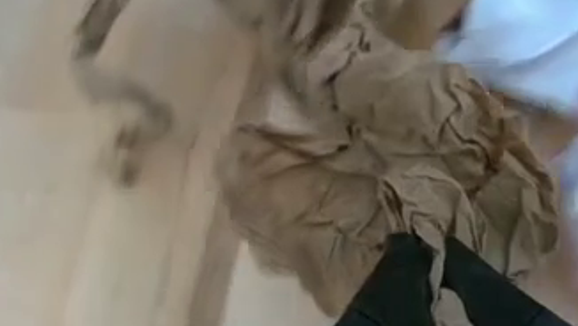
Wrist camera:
Say the depth of the spot at x=169, y=50. (Unit: cm) Reply in plain English.
The estimated depth of the spot at x=169, y=50 from the camera is 18 cm.
Let me know the depth of the crumpled brown paper wad at pixel x=403, y=174. (Unit: cm) Reply in plain English.
The crumpled brown paper wad at pixel x=403, y=174 appears at a camera distance of 12 cm.
Estimate depth: the spot at x=458, y=213. (Unit: cm) Reply in plain English.
In this image, the depth of the spot at x=458, y=213 is roughly 11 cm.
Estimate the camera's range to the spot at x=559, y=279. (Unit: cm) Reply in plain English.
In camera coordinates, the spot at x=559, y=279 has a depth of 12 cm.
Give the depth of the spot at x=11, y=140 relative to the camera. (Unit: cm) Reply in plain English.
The z-distance from the camera to the spot at x=11, y=140 is 18 cm.
Tell me the distance between the spot at x=169, y=50 and the crumpled brown paper wad at pixel x=403, y=174. (Unit: cm) Reply in plain English.
The spot at x=169, y=50 and the crumpled brown paper wad at pixel x=403, y=174 sit about 9 cm from each other.
Which has the larger distance to the camera, the spot at x=483, y=112 or the spot at x=94, y=87? Reply in plain English.
Between the spot at x=483, y=112 and the spot at x=94, y=87, the more distant from the lens is the spot at x=94, y=87.
